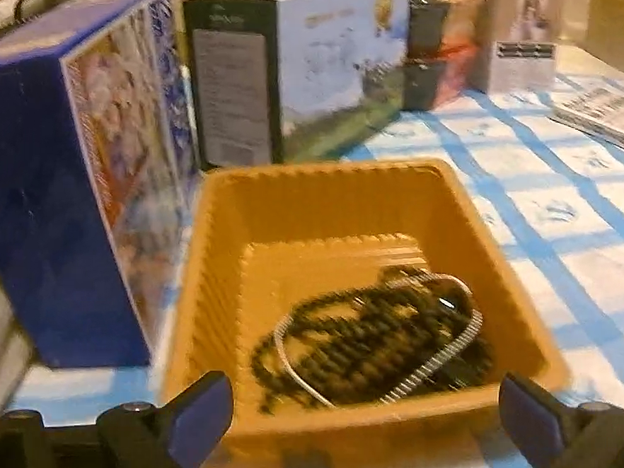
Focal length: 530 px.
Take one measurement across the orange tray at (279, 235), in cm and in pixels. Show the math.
Physical size ≈ 21.1 cm
Opposite edges: (177, 310), (522, 287)
Size in the image = √((522 − 177)² + (310 − 287)²) = 346 px
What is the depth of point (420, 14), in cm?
65.9
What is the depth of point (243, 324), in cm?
37.9
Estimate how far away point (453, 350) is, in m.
0.299
